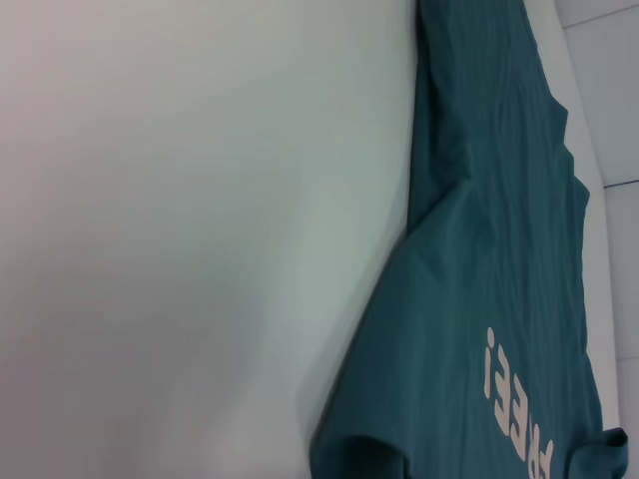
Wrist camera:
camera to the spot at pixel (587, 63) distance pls 1030 millimetres.
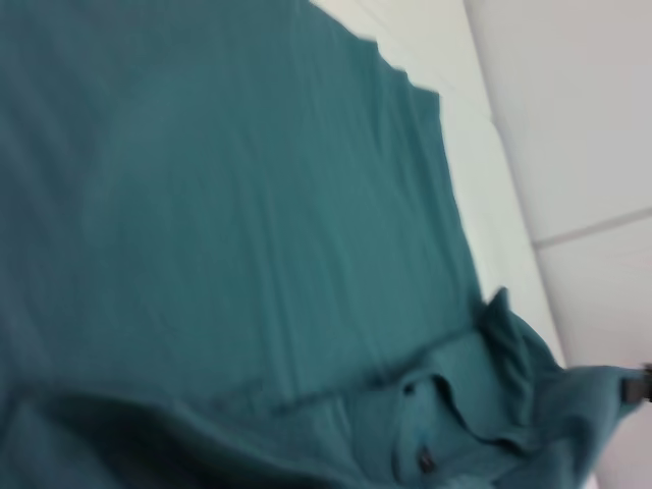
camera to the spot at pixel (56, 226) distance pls 227 millimetres.
